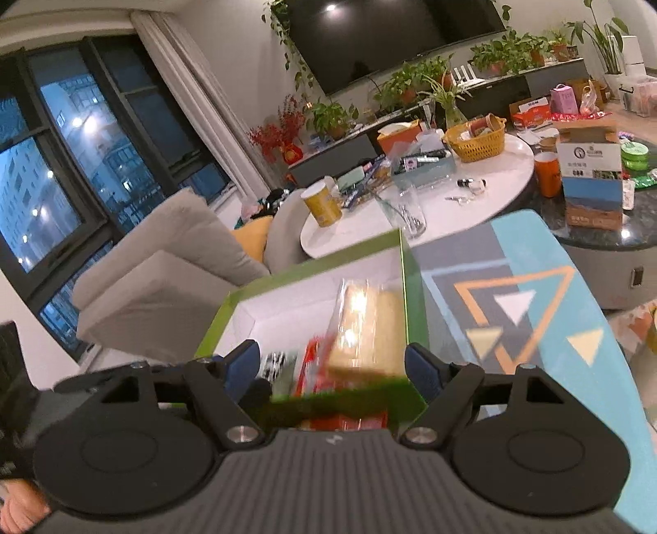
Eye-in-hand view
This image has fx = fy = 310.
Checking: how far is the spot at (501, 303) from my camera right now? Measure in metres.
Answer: 0.27 m.
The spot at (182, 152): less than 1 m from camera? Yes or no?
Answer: No.
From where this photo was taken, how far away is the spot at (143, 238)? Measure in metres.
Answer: 0.57 m.
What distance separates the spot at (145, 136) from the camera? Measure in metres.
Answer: 1.55 m.
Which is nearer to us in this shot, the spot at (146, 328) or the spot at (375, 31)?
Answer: The spot at (146, 328).
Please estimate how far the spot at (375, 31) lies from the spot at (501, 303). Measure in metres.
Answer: 2.32 m.
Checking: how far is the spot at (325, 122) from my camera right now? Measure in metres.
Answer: 2.05 m.
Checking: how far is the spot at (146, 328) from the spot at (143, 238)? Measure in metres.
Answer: 0.23 m.
